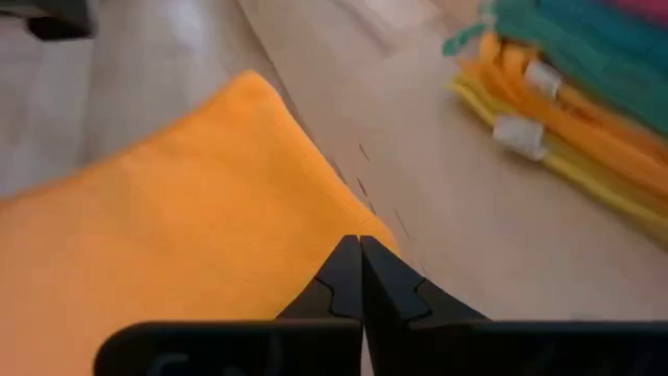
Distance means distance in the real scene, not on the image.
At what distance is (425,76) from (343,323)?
20.1 cm

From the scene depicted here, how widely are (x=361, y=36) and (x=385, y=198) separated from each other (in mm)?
146

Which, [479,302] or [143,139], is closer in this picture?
[479,302]

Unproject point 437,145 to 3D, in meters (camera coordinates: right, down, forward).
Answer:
(0.053, -0.022, 0.176)

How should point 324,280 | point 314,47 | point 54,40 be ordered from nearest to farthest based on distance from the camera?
point 324,280
point 54,40
point 314,47

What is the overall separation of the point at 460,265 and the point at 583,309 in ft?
0.143

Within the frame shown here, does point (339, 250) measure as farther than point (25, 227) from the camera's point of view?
No

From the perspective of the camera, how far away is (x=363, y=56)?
0.234 meters

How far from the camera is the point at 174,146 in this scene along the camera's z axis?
0.193 meters

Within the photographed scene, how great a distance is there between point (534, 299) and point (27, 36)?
473 mm

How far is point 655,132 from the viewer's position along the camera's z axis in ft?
0.415

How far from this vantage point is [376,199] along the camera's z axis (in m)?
0.161

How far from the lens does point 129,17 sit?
1.078ft

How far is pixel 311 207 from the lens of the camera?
0.159 m

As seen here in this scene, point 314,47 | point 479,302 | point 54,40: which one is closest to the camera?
point 479,302

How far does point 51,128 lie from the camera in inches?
9.27

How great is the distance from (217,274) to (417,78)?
0.161 metres

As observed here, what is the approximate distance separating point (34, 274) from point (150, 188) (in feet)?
0.202

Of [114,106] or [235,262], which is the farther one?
[114,106]

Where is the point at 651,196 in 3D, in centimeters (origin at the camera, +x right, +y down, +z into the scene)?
(11.7, 0.3, 12.4)

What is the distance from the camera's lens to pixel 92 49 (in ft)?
0.978

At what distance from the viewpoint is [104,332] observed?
134 millimetres

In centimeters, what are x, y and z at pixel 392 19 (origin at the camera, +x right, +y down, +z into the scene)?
(4.4, -12.8, 25.8)
